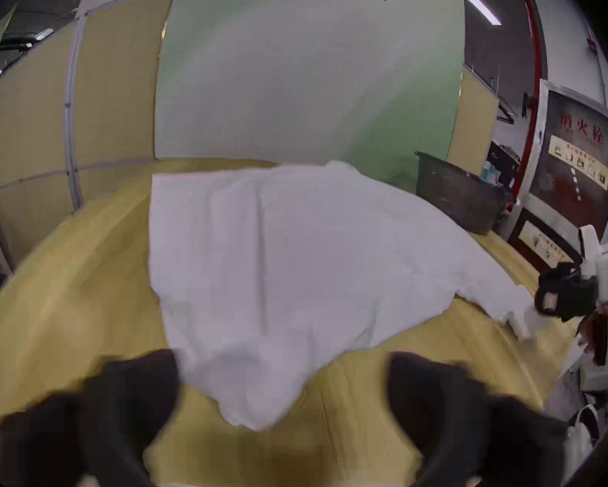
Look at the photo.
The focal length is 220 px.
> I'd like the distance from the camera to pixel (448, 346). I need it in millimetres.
It's about 173 mm away.
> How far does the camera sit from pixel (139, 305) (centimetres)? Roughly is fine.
Looks like 15 cm.
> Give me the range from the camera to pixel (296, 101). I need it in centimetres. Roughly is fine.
59 cm from the camera.
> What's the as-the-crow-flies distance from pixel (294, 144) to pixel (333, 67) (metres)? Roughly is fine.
The distance is about 0.30 m.
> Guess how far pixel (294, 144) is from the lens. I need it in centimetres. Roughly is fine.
It's 66 cm away.
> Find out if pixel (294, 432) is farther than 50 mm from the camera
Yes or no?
Yes
